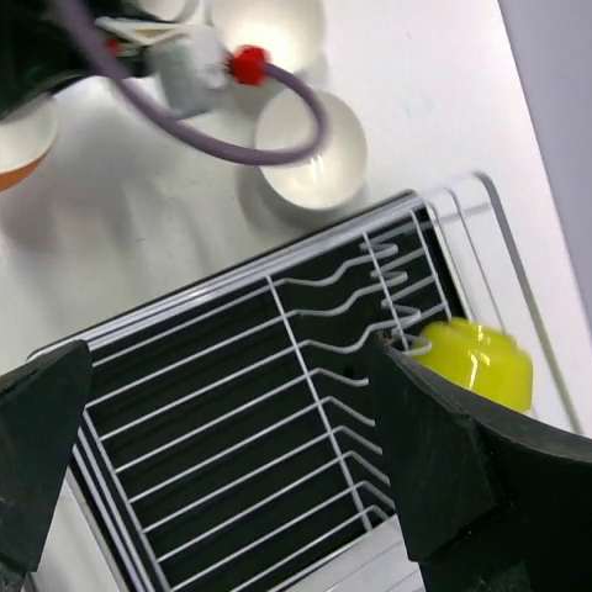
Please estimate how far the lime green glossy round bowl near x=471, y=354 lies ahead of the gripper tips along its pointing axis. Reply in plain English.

About 137 mm.

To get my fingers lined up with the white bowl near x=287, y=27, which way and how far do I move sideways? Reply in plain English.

It's 46 mm right.

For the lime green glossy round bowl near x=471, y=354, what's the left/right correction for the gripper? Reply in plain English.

193 mm right, more or less.

